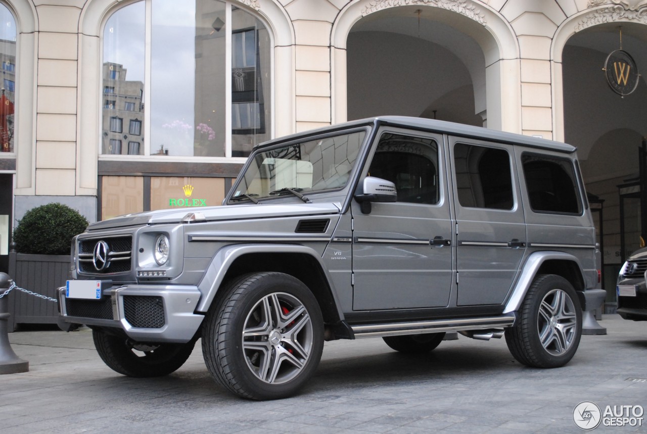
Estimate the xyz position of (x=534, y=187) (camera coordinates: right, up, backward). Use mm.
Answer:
(1937, 274, -6395)

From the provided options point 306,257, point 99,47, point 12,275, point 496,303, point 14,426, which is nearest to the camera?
point 14,426

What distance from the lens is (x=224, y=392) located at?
4.89 metres

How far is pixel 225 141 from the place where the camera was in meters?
12.0

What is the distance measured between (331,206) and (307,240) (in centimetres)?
36

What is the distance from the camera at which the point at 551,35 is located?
13.3 m

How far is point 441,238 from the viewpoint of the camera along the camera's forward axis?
18.1ft

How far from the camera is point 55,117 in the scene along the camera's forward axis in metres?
11.1

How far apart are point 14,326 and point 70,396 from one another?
18.0 feet

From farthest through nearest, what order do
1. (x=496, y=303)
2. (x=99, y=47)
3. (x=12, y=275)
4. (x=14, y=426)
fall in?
(x=99, y=47)
(x=12, y=275)
(x=496, y=303)
(x=14, y=426)

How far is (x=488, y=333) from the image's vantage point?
5730mm

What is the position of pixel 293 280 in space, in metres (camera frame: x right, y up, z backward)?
(-0.20, -0.42, -4.62)

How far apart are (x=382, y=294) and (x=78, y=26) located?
27.8ft

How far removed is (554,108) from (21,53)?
945 centimetres

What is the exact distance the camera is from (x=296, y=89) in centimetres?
1199

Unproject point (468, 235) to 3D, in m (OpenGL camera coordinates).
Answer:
(1.19, -0.15, -5.72)

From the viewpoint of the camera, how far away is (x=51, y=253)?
999 cm

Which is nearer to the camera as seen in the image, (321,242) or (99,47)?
(321,242)

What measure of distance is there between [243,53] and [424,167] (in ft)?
24.6

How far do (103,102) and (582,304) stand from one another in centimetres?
840

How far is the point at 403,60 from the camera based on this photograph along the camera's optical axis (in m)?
17.6

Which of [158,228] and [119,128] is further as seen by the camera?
[119,128]

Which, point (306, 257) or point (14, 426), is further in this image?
point (306, 257)
